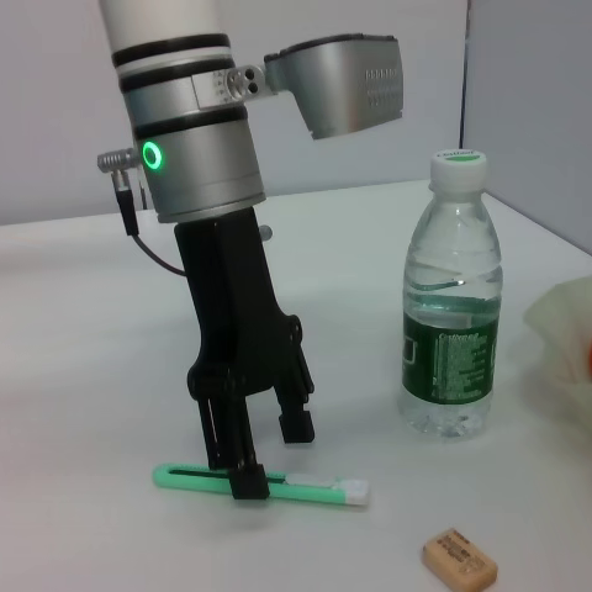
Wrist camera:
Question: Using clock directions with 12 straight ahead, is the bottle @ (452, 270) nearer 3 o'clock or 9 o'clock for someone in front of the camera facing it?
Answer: 9 o'clock

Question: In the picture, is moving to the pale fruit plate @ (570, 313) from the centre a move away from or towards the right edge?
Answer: towards

